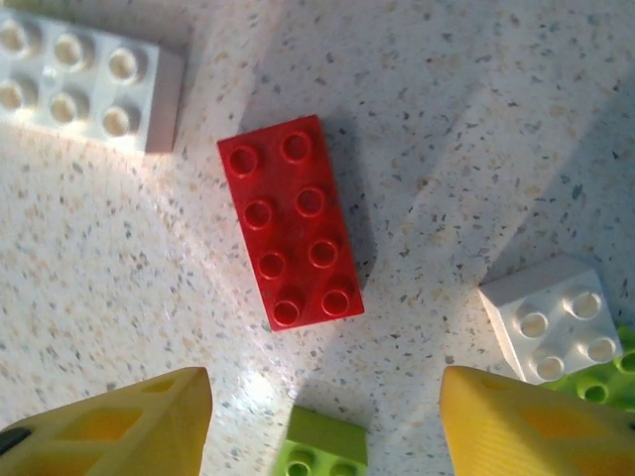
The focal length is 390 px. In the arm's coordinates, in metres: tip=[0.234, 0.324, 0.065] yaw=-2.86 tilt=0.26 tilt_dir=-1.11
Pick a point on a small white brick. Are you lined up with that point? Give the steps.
Small white brick: pixel (548, 309)
Where the gripper would land: (329, 328)
Offset right in the picture ≈ 0.068 m
Offset up in the picture ≈ 0.006 m
Picture right, in the arm's axes = (cos(yaw), sin(yaw)) = (cos(-2.86), sin(-2.86)) = (-0.961, -0.278)
Picture up, in the arm's axes = (-sin(yaw), cos(yaw)) = (0.278, -0.961)
Move = offset right × picture right + offset up × picture up = 0.068 × (-0.961, -0.278) + 0.006 × (0.278, -0.961) = (-0.064, -0.025) m
Target = tip + move = (0.234, 0.324) + (-0.064, -0.025) = (0.170, 0.299) m
Distance to move = √((-0.064)² + (-0.025)²) = 0.069 m
Lined up (within 0.02 m)? 0.069 ≥ 0.02, so no
